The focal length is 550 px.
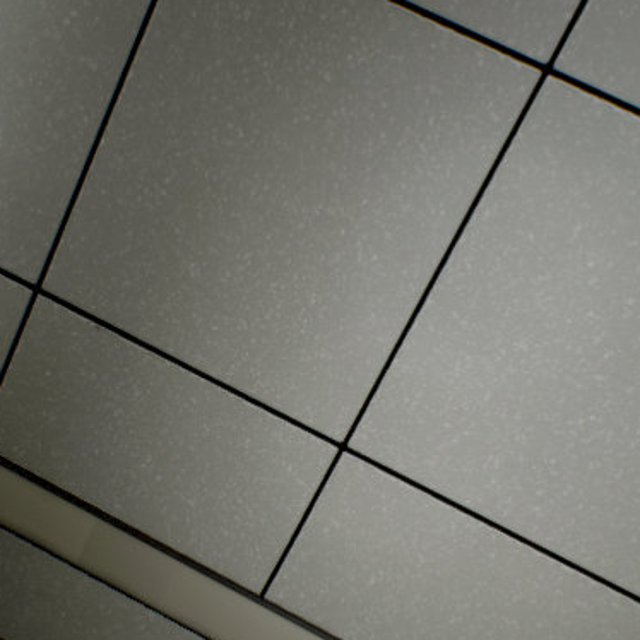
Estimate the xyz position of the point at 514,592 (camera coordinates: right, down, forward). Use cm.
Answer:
(50, 71, 140)

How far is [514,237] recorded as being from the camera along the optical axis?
1401mm

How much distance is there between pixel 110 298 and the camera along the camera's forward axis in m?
1.42

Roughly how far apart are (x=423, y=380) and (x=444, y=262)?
0.29 m

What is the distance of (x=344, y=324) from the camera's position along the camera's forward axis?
141 cm

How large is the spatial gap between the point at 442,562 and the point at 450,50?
1.25 metres

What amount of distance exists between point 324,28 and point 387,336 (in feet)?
2.46

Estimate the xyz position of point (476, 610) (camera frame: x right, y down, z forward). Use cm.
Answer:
(41, 77, 141)

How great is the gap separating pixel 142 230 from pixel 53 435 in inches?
24.3

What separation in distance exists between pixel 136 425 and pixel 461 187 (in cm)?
102

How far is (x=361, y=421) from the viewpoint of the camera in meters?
1.41

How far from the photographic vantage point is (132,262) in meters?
1.42

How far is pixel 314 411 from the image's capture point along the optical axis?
1413 mm

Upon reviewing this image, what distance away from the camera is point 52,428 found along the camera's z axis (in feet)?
4.68

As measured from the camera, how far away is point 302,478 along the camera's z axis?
141 centimetres

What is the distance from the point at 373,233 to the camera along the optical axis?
55.4 inches

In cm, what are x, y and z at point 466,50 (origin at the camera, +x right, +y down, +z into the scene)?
(33, -61, 140)

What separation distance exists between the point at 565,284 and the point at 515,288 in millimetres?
112
